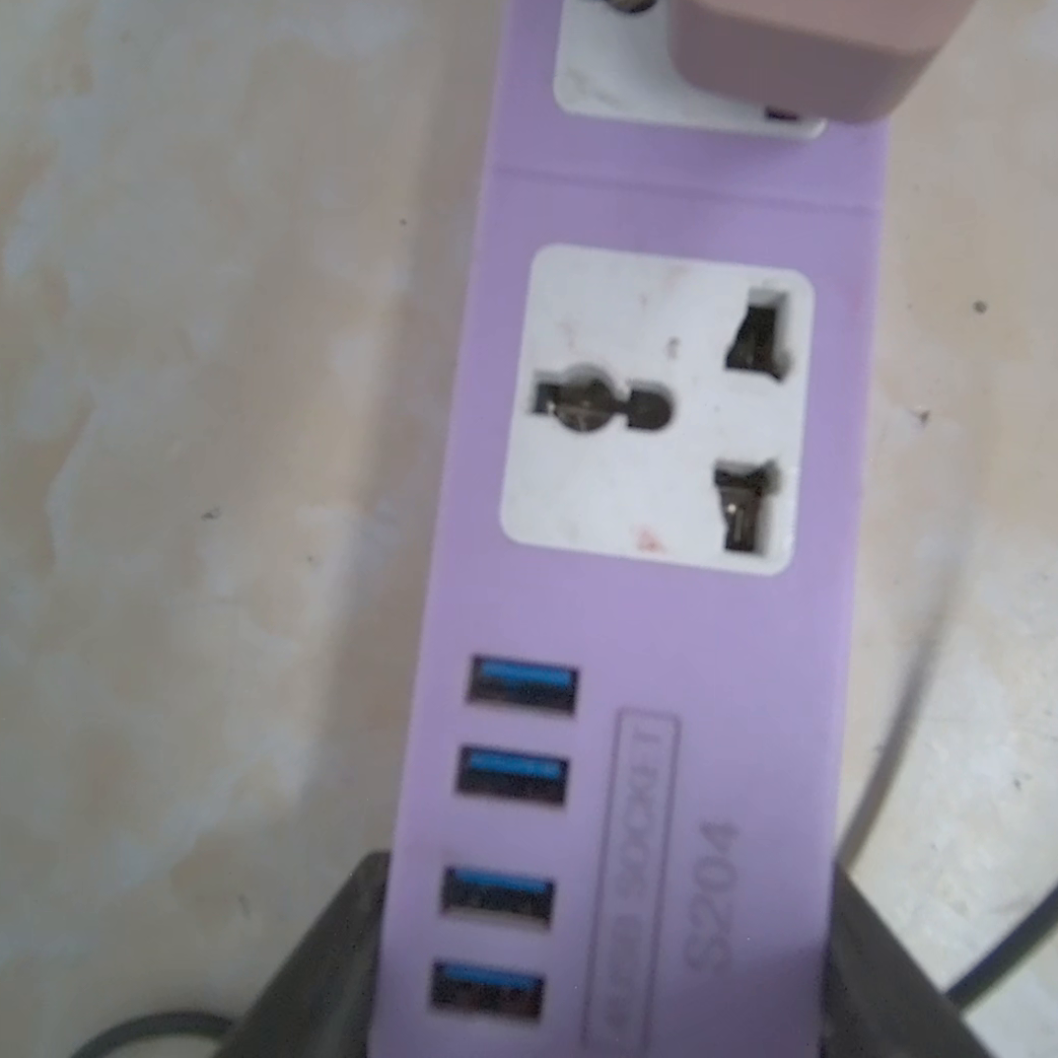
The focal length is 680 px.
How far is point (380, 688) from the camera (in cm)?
9.9
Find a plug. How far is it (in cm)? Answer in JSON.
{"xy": [800, 20], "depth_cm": 6.1}
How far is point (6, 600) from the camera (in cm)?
10.1
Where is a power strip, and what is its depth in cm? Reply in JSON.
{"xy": [645, 640], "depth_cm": 7.1}
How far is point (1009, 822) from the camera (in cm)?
9.6
